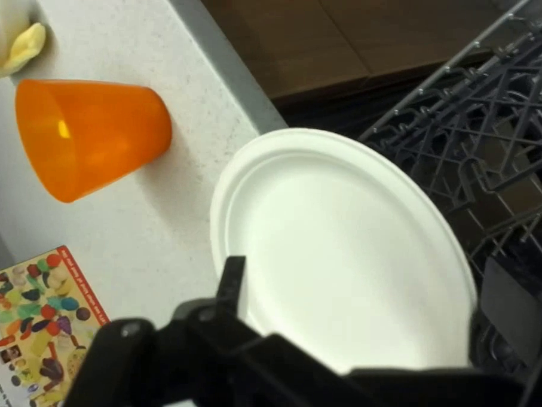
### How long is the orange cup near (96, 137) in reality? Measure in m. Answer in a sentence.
At full length, the orange cup near (96, 137) measures close to 0.097 meters.

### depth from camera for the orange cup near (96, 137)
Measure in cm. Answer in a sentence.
The distance from the camera to the orange cup near (96, 137) is 26.5 centimeters.

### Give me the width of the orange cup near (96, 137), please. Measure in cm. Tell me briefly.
In reality, the orange cup near (96, 137) is 6.6 centimeters wide.

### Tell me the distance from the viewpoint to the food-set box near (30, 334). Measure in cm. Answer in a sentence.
In this image, the depth of the food-set box near (30, 334) is roughly 47.7 centimeters.

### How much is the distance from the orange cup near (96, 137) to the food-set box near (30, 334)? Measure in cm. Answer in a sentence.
The straight-line distance between the orange cup near (96, 137) and the food-set box near (30, 334) is 31.8 centimeters.

